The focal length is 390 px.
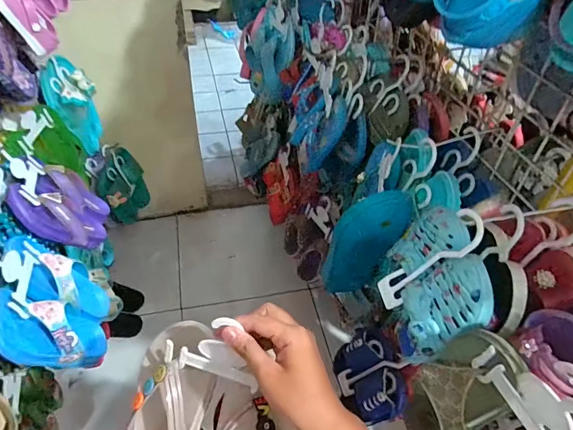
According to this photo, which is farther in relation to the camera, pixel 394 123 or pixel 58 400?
pixel 58 400

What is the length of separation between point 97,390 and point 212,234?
598mm

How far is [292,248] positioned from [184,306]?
1.470ft

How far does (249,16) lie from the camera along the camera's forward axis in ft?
3.42

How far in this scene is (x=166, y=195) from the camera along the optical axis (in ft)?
4.36

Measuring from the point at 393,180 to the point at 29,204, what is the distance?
21.92 inches

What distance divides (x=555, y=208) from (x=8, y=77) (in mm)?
783

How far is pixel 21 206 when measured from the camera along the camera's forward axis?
1.873 ft

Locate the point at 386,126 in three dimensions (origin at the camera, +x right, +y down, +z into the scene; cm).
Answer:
(17.0, -15.0, 67.8)

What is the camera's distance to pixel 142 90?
42.30 inches

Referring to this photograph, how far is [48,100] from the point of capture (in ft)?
2.72

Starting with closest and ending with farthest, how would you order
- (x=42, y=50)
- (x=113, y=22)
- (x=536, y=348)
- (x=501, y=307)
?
(x=536, y=348) → (x=501, y=307) → (x=42, y=50) → (x=113, y=22)

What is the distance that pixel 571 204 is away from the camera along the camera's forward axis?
450 millimetres

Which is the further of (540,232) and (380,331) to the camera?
(380,331)

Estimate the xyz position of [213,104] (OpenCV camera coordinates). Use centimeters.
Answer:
(-38.8, -58.3, 206.0)

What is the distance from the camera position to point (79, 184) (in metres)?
0.71

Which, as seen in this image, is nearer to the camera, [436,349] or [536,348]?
[536,348]

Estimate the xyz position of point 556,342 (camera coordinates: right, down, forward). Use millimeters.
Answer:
(235, 111, 350)

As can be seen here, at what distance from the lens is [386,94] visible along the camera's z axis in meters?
0.69

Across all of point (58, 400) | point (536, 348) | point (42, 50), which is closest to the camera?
point (536, 348)

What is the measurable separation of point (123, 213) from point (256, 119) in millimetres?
509

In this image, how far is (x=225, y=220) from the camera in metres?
1.47

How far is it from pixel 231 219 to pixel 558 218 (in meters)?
1.10
